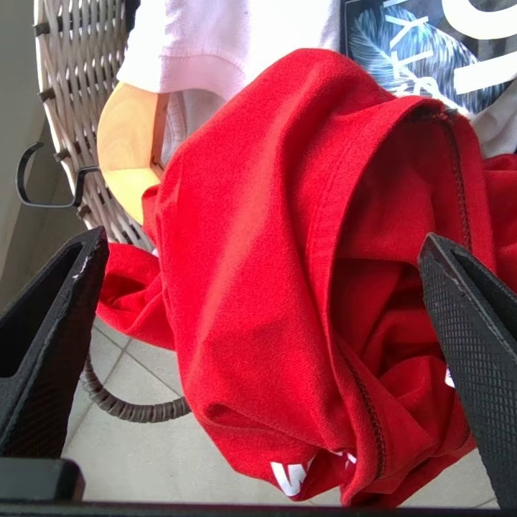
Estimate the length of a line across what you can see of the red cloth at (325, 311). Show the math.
Physical size ≈ 17.9 cm
Endpoints: (200, 422), (504, 155)
Size in the image = √((504 − 200)² + (422 − 155)²) = 405 px
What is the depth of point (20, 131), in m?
0.603
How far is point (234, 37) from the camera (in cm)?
24.9
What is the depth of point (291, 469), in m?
0.210
